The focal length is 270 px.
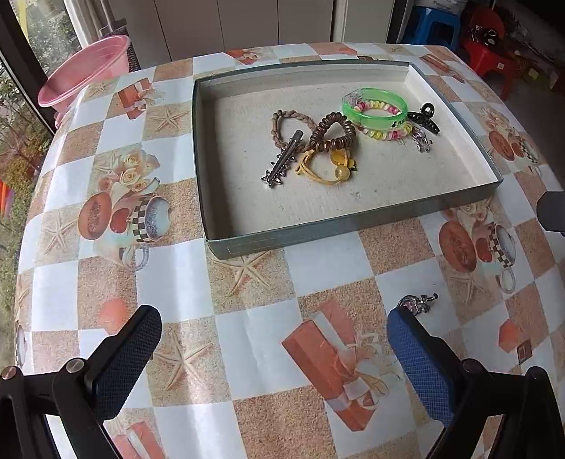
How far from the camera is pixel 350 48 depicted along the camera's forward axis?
1.204ft

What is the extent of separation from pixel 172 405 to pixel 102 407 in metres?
0.133

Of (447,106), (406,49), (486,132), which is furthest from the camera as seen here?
(406,49)

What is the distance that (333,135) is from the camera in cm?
26.5

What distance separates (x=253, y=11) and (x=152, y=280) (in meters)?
1.362

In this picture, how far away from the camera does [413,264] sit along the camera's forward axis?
0.209 m

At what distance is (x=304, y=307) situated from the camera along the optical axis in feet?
0.640

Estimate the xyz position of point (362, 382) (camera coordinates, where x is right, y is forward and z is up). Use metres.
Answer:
(0.058, 0.169, -0.110)

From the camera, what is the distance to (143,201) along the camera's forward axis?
0.232 m

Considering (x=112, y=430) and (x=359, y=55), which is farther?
(x=359, y=55)

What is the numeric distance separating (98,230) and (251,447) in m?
0.226

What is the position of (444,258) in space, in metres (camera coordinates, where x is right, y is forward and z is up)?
(0.144, 0.211, -0.025)

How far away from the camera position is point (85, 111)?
0.292 m

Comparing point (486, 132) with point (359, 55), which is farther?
point (359, 55)

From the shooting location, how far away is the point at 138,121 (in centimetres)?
28.1

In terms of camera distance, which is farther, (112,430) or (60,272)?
(60,272)

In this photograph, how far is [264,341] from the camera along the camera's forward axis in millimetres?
184

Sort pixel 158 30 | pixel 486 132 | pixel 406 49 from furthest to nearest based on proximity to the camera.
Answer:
1. pixel 158 30
2. pixel 406 49
3. pixel 486 132

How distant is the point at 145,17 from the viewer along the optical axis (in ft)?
2.847

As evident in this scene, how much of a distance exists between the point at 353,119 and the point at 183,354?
0.870ft

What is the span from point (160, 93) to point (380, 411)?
423 mm

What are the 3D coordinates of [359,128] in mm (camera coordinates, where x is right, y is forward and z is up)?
(81, 266, 106)

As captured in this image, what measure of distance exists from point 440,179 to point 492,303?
0.134 meters
